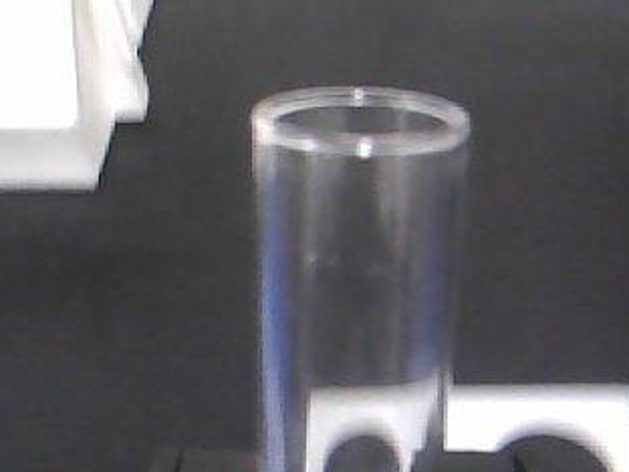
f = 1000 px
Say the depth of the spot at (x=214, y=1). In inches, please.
Approx. 18.4 in

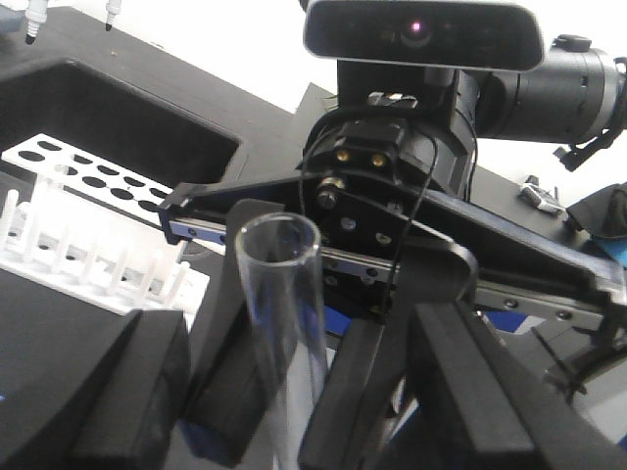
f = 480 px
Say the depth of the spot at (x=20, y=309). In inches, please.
Approx. 17.0 in

